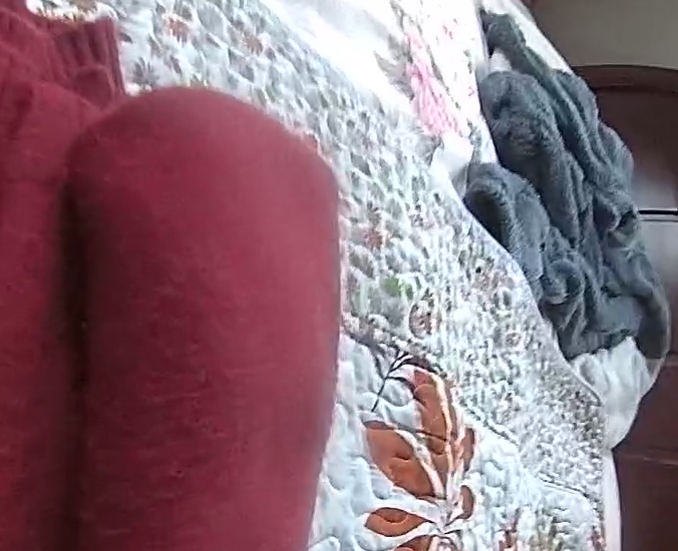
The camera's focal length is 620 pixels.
Point 559,6 — depth?
69 in
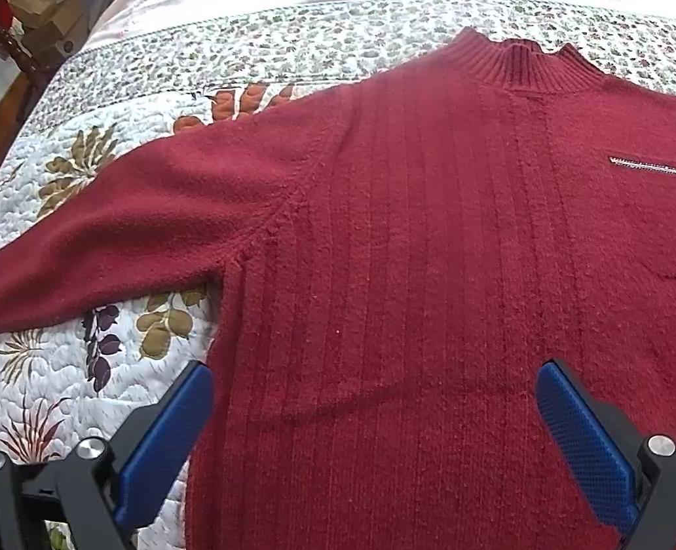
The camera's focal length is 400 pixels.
Point 572,255 — depth?
9 in
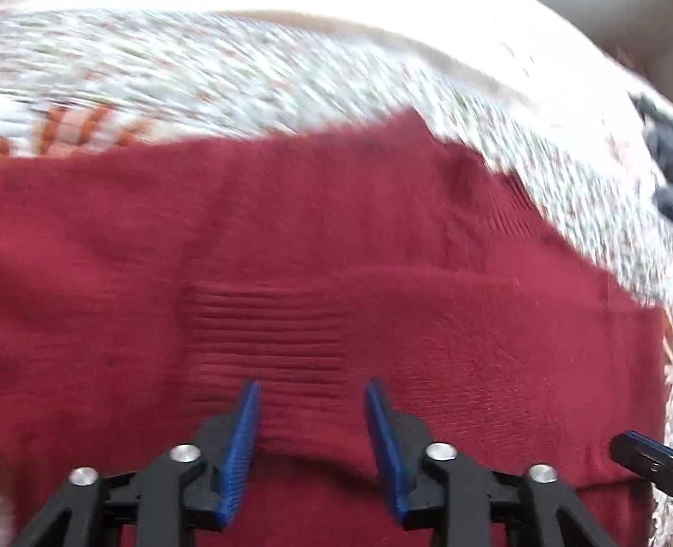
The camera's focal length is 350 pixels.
Point 518,306 — depth?
8 in
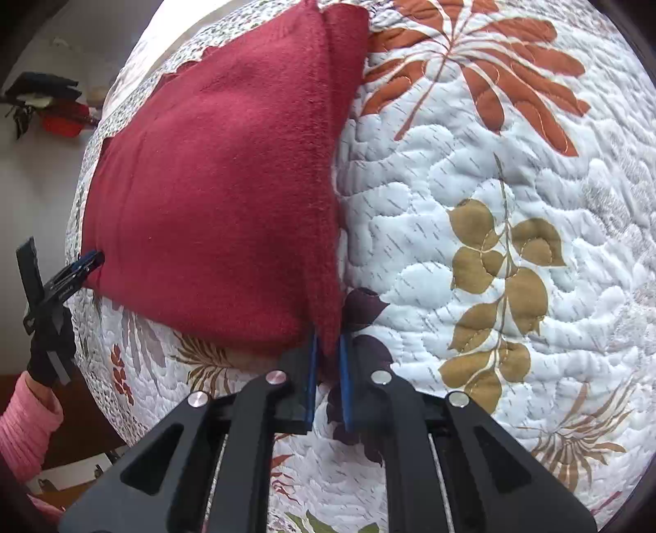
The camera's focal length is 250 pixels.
Point 345,383 — depth?
3 in
